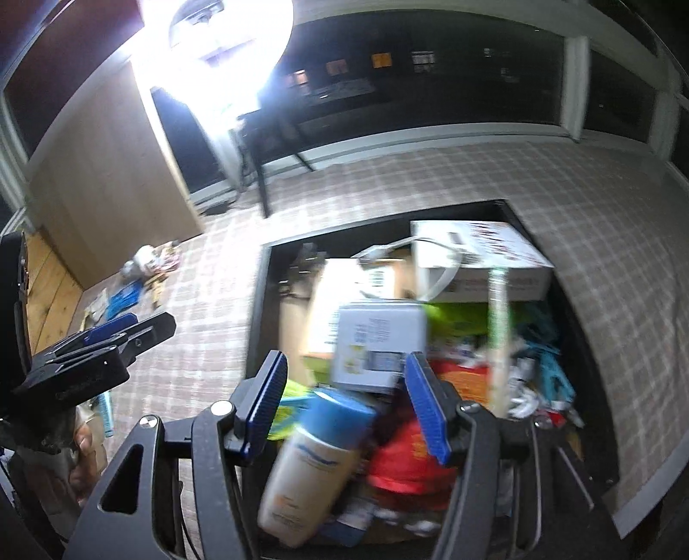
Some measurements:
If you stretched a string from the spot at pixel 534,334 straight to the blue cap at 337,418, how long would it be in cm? 19.7 centimeters
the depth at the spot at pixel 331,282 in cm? 25.6 centimeters
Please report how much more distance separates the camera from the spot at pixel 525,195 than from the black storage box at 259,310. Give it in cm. 8.0 centimeters
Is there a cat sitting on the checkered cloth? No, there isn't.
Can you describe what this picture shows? A gripper with blue pads is held over a black bin full of assorted items, including boxes and a bottle, on a checkered cloth near windows, with a bright lamp behind it.
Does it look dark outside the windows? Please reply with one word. Yes
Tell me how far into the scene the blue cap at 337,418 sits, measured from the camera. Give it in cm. 15.0 centimeters
